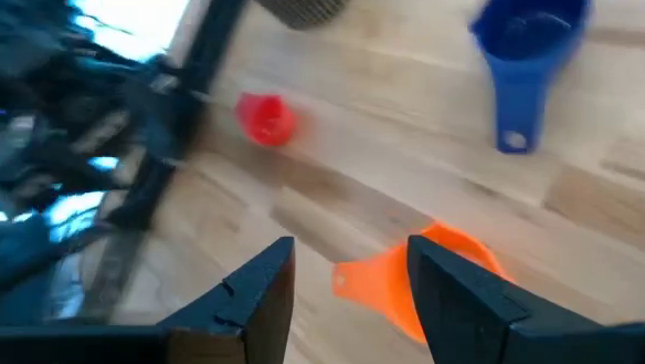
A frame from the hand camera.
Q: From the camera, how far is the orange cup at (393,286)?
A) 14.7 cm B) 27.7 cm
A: B) 27.7 cm
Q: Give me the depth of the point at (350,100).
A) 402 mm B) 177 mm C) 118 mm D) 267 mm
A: A) 402 mm
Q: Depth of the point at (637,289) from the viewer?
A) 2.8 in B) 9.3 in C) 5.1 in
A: B) 9.3 in
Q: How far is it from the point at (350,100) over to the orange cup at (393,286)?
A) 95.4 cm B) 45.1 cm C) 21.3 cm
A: C) 21.3 cm
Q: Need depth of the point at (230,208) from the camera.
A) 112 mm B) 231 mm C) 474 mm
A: C) 474 mm
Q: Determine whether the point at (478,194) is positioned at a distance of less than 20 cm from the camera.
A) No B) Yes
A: A) No
